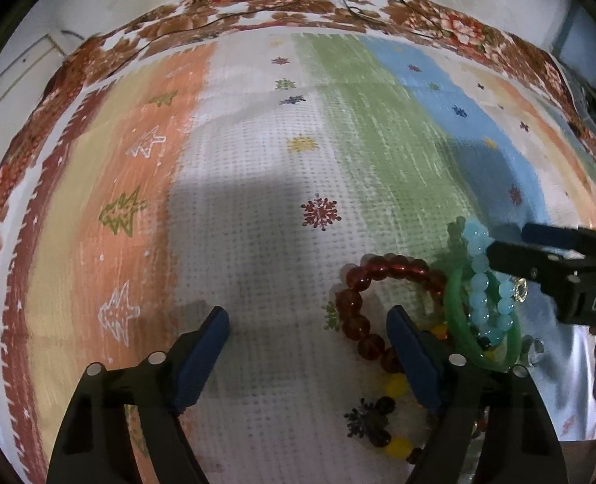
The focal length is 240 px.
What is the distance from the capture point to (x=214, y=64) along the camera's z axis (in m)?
0.238

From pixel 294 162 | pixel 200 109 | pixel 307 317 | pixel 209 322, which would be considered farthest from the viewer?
pixel 200 109

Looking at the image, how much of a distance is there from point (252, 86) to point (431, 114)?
18.5cm

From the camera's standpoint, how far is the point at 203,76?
0.736 feet

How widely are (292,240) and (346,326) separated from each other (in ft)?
0.179

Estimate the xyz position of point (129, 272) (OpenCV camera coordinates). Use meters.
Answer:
(-0.104, 0.018, 0.124)

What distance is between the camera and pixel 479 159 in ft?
0.565

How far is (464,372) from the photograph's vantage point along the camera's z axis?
0.190 feet

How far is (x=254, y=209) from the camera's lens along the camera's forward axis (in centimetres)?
14.3

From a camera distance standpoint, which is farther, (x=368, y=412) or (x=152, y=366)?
(x=368, y=412)

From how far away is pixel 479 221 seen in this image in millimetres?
144

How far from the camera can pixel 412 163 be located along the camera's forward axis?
0.165 m

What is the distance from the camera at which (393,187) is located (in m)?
0.154

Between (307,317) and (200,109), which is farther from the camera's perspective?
(200,109)

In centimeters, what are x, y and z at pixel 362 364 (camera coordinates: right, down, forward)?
(3.2, 6.1, 10.8)

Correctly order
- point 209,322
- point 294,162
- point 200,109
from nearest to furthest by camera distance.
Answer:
point 209,322 < point 294,162 < point 200,109

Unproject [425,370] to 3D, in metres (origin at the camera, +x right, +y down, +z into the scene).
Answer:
(0.044, 0.044, 0.067)

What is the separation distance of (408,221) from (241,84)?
0.212 m

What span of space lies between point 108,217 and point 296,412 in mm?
178

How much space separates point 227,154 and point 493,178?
0.747ft

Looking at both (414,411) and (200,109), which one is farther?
(200,109)

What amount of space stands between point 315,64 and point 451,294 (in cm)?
27.9

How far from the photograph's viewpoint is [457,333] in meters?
0.096
